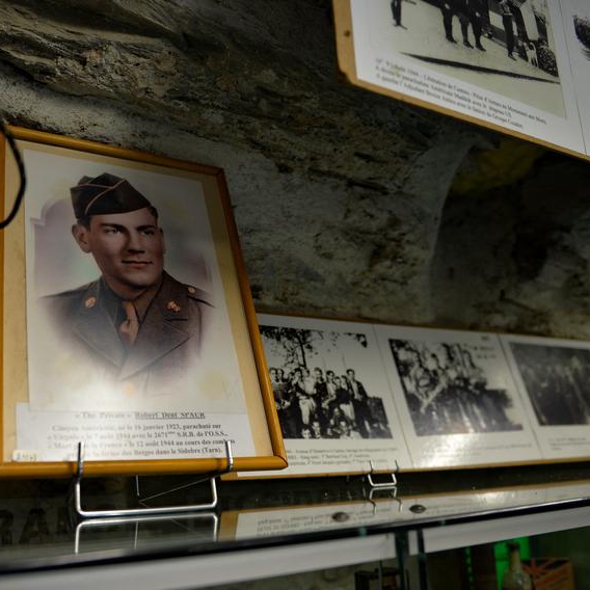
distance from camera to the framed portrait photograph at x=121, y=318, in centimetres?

It's 72.5 centimetres away.

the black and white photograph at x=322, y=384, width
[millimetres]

I'd estimate 130 millimetres.

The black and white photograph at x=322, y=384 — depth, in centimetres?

I'd say 88.4 centimetres.

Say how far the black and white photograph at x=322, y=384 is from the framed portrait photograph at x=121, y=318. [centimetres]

About 26.5 centimetres, straight-line.

